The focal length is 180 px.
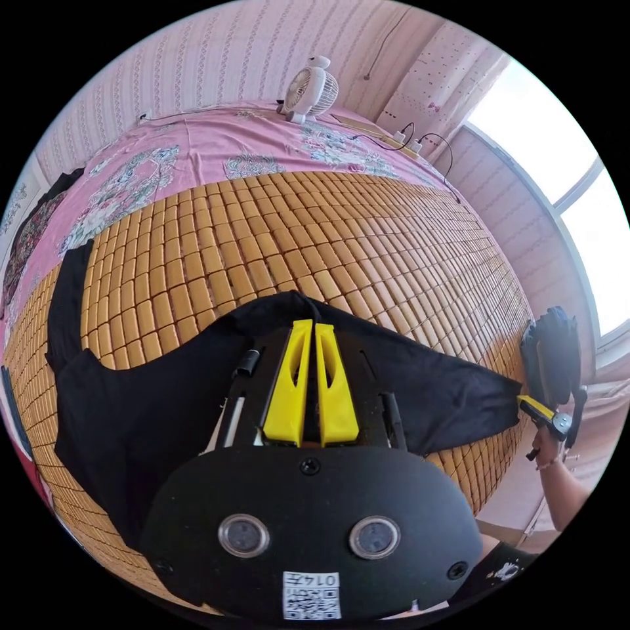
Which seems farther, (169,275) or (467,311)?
(467,311)

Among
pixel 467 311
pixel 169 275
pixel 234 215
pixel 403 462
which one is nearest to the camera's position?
pixel 403 462

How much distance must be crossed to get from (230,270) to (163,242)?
144 mm

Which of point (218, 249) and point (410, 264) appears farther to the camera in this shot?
point (410, 264)

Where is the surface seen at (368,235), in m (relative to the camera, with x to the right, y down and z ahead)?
(0.103, -0.173, 0.344)

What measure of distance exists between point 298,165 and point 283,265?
349 millimetres

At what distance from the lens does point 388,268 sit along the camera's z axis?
327 mm

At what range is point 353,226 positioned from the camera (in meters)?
0.341

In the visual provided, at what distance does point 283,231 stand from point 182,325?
215mm

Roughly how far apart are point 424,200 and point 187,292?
73.8cm

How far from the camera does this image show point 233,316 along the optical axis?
220 mm

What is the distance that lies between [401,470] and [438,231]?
61.8 centimetres

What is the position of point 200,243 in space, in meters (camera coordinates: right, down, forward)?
(-0.186, -0.123, 0.244)

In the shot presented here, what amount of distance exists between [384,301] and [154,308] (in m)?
0.353

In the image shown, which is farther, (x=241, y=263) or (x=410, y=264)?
(x=410, y=264)

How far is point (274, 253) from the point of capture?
0.272m

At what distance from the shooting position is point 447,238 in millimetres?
453

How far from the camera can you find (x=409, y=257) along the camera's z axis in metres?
0.358

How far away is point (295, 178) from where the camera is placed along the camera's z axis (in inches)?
14.07

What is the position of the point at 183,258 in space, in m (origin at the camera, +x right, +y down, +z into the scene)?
(-0.206, -0.095, 0.230)

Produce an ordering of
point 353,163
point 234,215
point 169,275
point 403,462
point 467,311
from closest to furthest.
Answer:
point 403,462 < point 169,275 < point 234,215 < point 467,311 < point 353,163

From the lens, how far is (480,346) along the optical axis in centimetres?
34.1

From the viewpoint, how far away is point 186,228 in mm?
246
